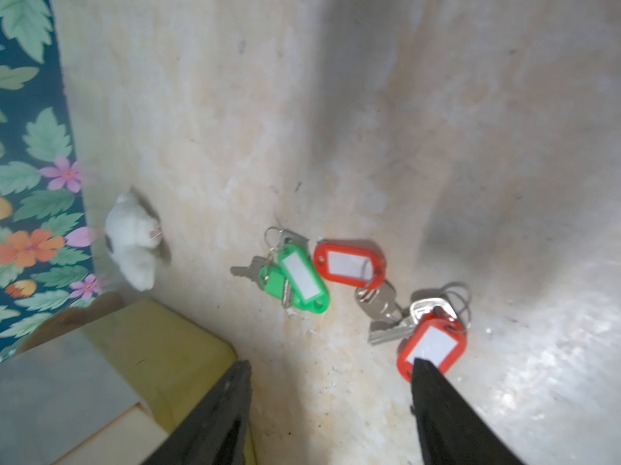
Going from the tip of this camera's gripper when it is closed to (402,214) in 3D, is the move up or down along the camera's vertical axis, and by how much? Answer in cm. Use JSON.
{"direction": "up", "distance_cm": 5.7}

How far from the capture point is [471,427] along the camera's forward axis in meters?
0.06

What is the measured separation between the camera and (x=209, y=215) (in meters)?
0.23

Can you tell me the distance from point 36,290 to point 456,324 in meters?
0.70

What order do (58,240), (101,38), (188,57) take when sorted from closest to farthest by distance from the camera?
(188,57) → (101,38) → (58,240)

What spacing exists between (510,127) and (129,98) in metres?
0.32

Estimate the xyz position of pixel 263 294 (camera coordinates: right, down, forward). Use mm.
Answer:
(-37, 46, 213)

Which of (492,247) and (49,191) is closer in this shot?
(492,247)

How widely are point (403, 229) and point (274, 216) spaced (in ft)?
0.29

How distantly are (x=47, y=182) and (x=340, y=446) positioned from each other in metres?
0.55

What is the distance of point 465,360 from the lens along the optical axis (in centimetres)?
12.5

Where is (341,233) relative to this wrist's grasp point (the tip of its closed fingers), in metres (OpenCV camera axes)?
(0.013, -0.048, 0.055)

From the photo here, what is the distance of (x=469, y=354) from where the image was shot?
0.405 feet

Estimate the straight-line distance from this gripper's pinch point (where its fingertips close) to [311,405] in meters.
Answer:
0.14

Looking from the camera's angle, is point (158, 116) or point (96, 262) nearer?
point (158, 116)

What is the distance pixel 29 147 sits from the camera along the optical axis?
0.40m

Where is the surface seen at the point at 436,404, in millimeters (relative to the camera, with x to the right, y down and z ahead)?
(35, 45, 72)

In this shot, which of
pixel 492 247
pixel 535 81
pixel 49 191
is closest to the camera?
pixel 535 81

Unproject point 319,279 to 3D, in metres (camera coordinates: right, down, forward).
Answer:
(0.006, 0.028, 0.168)

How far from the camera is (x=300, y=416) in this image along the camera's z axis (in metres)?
0.23

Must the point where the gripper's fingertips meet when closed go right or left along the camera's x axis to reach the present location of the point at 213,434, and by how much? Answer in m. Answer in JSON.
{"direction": "left", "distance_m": 0.031}

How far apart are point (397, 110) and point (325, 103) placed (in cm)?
3.9

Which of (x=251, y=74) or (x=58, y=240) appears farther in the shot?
(x=58, y=240)

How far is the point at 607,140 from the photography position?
79mm

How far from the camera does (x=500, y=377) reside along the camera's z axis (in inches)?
4.63

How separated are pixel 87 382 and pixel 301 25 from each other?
305 mm

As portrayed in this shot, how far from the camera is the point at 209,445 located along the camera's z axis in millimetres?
69
